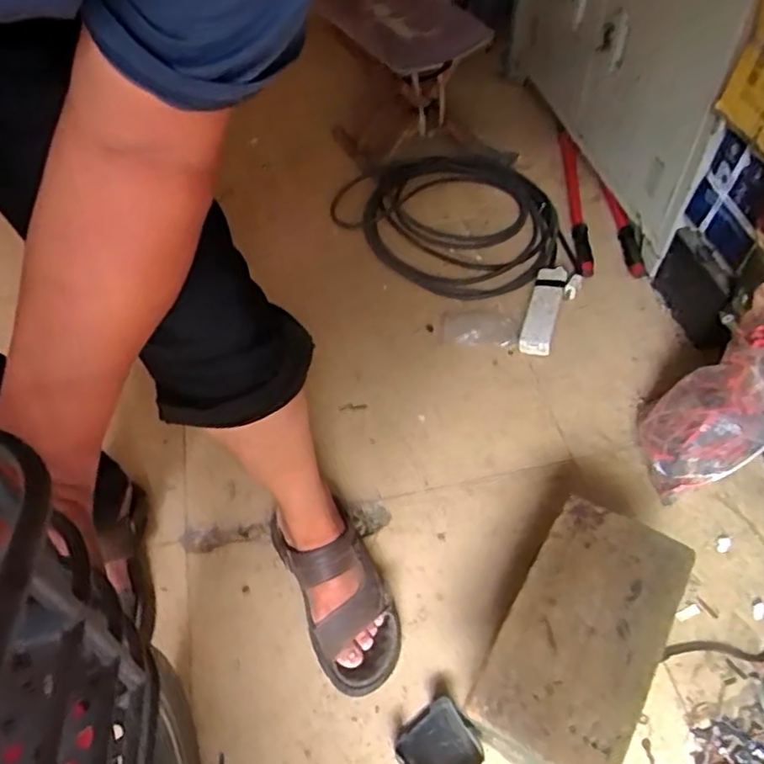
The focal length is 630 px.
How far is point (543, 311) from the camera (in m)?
1.125
